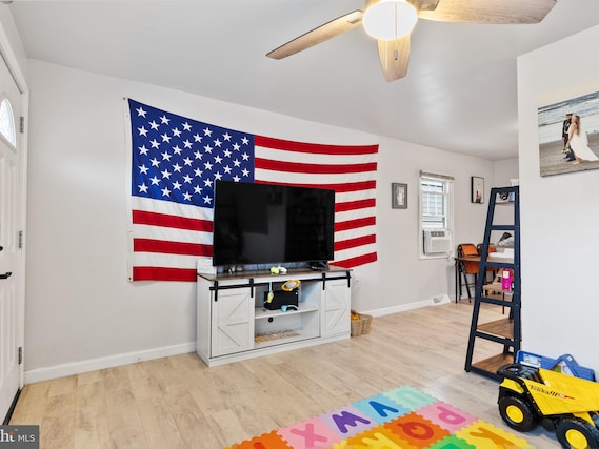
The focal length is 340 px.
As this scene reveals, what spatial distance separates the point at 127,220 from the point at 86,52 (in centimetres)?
135

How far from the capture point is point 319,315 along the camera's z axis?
363 cm

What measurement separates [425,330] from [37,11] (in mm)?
4504

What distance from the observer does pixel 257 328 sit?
11.9ft

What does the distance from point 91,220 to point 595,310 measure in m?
3.81

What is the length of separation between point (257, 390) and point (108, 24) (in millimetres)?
2749

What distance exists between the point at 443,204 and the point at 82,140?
515 centimetres

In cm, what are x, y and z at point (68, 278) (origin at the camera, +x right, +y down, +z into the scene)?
(-190, 44, 285)

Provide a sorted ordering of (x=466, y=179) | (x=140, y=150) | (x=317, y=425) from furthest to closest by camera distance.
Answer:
(x=466, y=179), (x=140, y=150), (x=317, y=425)

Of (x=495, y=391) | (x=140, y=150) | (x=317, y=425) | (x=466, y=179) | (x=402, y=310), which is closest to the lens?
(x=317, y=425)

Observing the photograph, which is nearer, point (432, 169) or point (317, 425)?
point (317, 425)

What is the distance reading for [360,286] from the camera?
462 cm

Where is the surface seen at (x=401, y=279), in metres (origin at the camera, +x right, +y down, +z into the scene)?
(1.52, 0.82, 5.08)

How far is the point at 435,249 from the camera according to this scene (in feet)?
17.9

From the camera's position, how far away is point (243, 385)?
2.66 m

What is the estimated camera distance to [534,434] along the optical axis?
203 centimetres

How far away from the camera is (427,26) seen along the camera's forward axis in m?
2.22

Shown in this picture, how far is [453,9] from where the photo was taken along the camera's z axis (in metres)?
1.54

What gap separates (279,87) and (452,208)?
3907mm

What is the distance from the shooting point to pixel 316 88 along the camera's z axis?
3.24m

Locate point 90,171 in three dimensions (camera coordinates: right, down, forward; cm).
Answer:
(-179, -45, 295)

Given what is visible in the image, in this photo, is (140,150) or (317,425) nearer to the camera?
(317,425)

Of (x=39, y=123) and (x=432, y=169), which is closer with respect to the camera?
(x=39, y=123)
